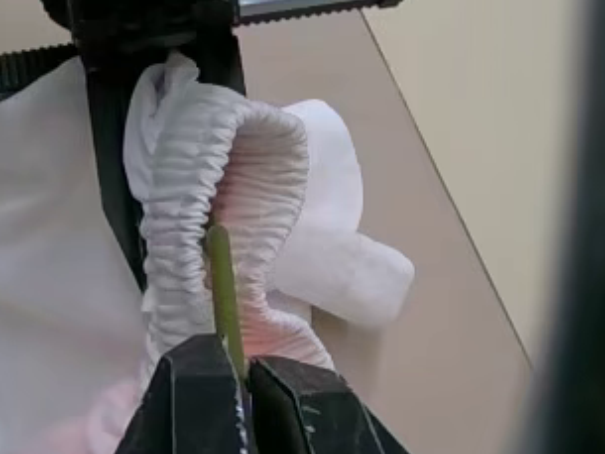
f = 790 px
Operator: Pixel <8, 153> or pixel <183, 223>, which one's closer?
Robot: pixel <183, 223>
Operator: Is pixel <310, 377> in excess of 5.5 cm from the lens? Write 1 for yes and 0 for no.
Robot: 1
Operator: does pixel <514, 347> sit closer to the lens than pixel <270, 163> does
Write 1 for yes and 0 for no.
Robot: 0
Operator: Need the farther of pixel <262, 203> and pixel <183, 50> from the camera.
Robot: pixel <183, 50>
